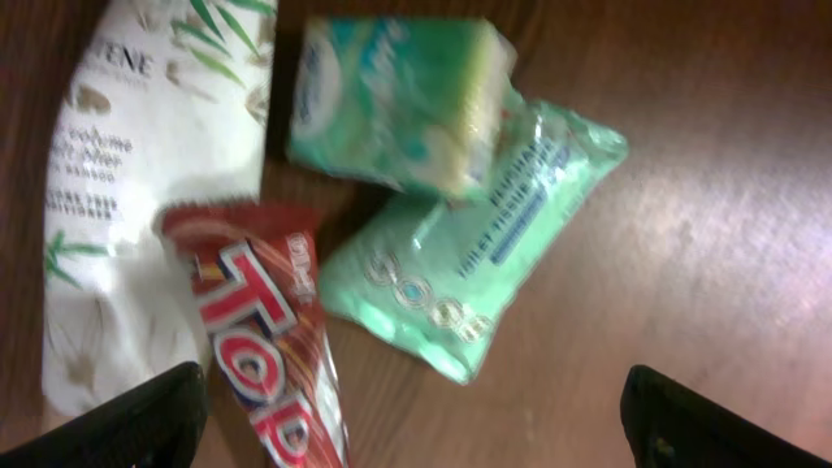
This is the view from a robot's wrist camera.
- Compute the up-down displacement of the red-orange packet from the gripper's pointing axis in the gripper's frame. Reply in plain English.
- Moving 0.4 in up aligns it.
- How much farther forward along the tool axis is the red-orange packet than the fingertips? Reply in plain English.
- 2.1 in from the fingertips.
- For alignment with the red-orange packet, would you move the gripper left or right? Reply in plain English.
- The answer is left.
